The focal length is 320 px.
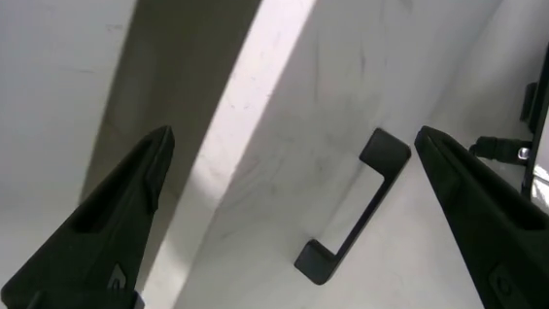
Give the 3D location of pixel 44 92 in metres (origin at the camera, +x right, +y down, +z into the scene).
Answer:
(-0.091, -0.024, 0.126)

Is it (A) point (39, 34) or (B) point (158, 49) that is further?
(B) point (158, 49)

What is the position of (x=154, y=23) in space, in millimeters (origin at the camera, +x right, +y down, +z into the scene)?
(-52, -57, 140)

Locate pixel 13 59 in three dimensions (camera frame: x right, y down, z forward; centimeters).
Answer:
(-9.3, -3.4, 11.4)

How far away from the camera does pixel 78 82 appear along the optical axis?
13.2 centimetres

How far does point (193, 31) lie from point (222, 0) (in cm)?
2.0

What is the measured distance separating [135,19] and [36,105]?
52 mm

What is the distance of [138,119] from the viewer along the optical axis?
0.16 meters

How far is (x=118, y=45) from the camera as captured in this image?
0.444 ft

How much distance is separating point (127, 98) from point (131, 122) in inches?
0.52

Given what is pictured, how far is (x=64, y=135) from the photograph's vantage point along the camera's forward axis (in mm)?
140

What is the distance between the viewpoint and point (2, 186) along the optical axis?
134 millimetres

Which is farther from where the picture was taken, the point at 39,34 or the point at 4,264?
the point at 4,264

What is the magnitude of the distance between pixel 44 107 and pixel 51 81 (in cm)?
1.2

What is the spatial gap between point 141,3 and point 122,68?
1.13 inches

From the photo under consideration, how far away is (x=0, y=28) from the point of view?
4.24 inches

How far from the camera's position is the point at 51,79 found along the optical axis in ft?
0.41

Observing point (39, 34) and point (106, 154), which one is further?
point (106, 154)

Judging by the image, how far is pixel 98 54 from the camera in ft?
0.43

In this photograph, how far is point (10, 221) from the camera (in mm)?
143
